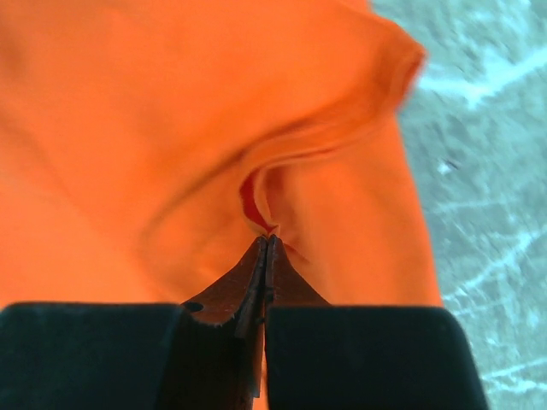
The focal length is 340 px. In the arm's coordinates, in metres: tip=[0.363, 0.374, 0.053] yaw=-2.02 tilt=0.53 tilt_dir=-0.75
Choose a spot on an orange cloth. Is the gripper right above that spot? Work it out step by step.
Orange cloth: at (173, 131)
Going straight down, the gripper lands at: (260, 218)
Error right in the image ~ -0.039 m
Error up in the image ~ 0.047 m
Image right, in the arm's axes = (cos(yaw), sin(yaw)) = (cos(-2.02), sin(-2.02)) = (-0.434, -0.901)
Image up, in the arm's axes = (-sin(yaw), cos(yaw)) = (0.901, -0.434)
Move = error right * image right + error up * image up = -0.039 * (-0.434, -0.901) + 0.047 * (0.901, -0.434) = (0.059, 0.015) m
New position = tip + move = (0.363, 0.374) + (0.059, 0.015) = (0.422, 0.389) m
Length of the move = sqrt(0.059**2 + 0.015**2) = 0.061 m
Lined up (within 0.02 m)? 0.061 >= 0.02, so no
